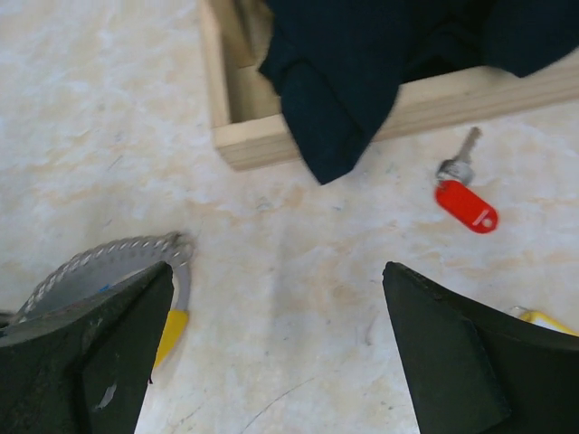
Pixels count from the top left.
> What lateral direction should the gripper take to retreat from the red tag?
left
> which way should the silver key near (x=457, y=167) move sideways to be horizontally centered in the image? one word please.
left
